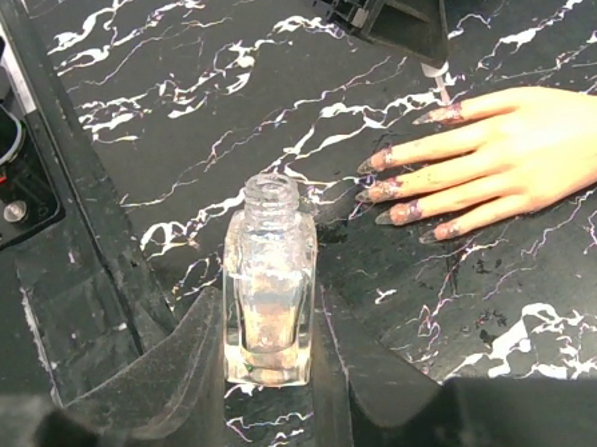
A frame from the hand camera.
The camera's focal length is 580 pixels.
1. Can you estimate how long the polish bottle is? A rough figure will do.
About 5 centimetres
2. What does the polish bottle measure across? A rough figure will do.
About 2 centimetres
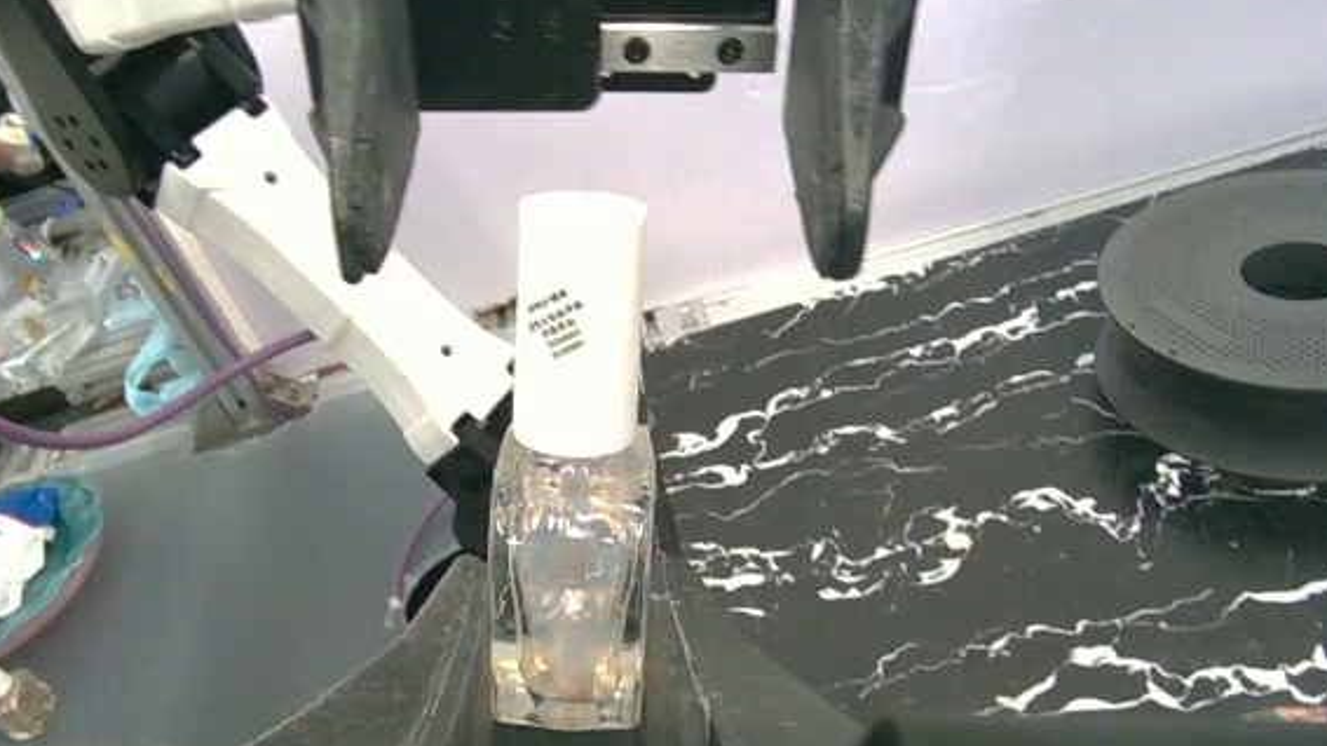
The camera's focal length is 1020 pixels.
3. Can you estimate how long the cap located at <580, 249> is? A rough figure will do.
About 3 centimetres
